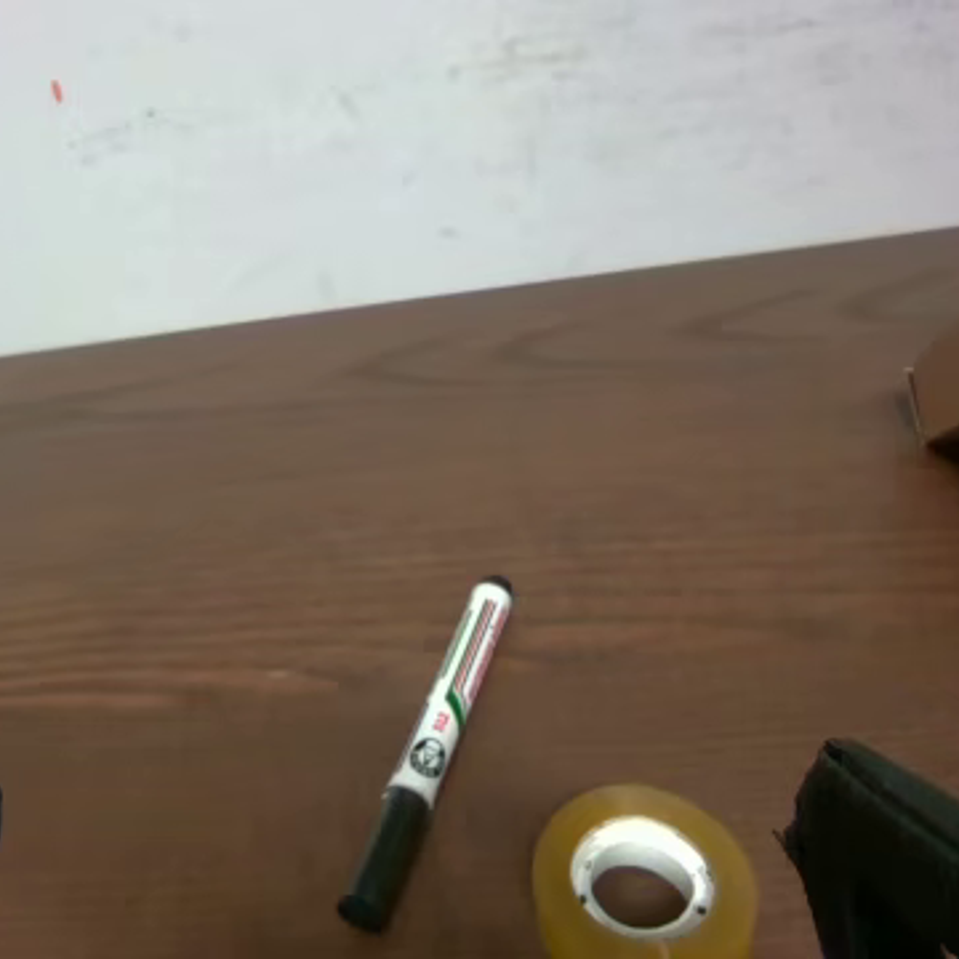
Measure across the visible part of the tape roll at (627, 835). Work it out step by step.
True size ≈ 5.5 cm
Edges: (534, 872), (752, 872)
Apparent size = 752 - 534 = 218 px
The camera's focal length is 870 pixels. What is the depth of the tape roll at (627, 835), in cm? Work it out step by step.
Distance from the camera = focal length · true size / apparent size = 870 · 5.5 / 218 = 21.9 cm
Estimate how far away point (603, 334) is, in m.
0.522
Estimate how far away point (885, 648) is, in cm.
29.5
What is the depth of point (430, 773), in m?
0.265
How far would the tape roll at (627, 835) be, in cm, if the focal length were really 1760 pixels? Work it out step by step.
Distance from the camera = focal length · true size / apparent size = 1760 · 5.5 / 218 = 44.4 cm
